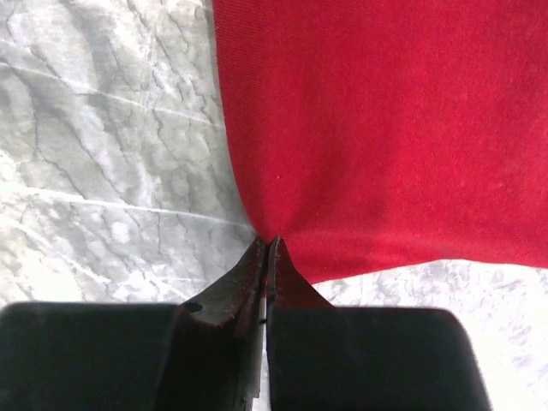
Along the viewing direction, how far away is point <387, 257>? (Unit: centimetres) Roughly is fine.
The camera is 17 cm from point <387, 257>.
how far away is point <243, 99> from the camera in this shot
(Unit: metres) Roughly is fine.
Roughly 0.12 m from the viewpoint.
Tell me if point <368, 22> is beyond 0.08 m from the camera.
yes
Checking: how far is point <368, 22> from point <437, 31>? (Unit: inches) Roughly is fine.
The distance is about 1 in.
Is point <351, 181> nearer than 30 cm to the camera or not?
yes
